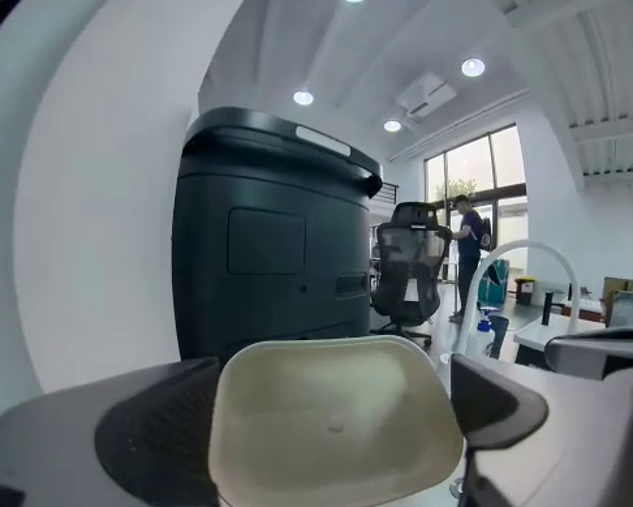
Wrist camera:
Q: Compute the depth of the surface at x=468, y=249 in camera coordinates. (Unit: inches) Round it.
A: about 77 inches
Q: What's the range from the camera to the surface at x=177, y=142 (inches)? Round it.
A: about 9 inches
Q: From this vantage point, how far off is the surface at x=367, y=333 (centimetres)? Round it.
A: about 57 centimetres
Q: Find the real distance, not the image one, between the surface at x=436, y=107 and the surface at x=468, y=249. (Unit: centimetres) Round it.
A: about 447 centimetres
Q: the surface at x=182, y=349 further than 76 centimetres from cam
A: no
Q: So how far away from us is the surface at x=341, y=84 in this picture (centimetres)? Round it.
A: about 424 centimetres
